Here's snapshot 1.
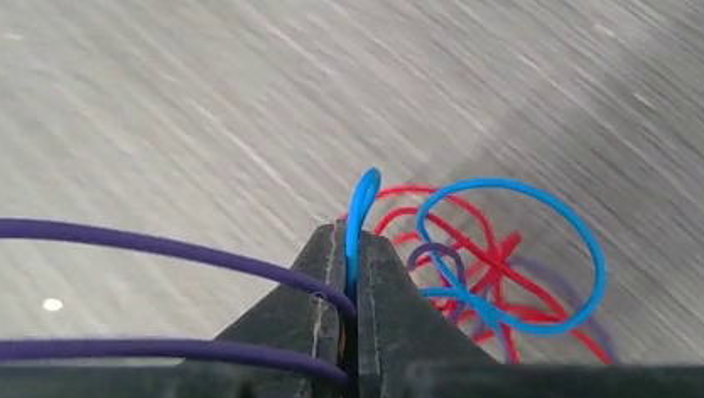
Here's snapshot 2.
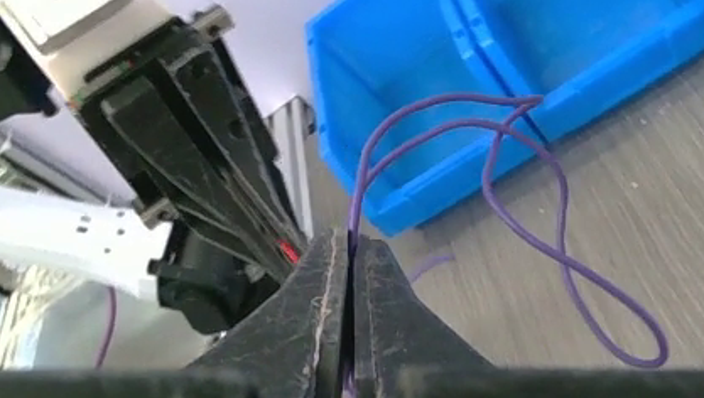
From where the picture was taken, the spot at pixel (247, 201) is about 13in away.
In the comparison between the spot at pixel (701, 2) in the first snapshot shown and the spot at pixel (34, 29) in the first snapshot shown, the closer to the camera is the spot at pixel (701, 2) in the first snapshot shown.
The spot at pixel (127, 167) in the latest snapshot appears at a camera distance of 13in.
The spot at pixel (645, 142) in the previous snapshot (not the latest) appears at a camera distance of 8in.
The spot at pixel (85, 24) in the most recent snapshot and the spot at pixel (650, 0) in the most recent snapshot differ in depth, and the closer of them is the spot at pixel (85, 24) in the most recent snapshot.
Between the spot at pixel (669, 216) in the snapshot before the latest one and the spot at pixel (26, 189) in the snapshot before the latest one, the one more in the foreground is the spot at pixel (669, 216) in the snapshot before the latest one.
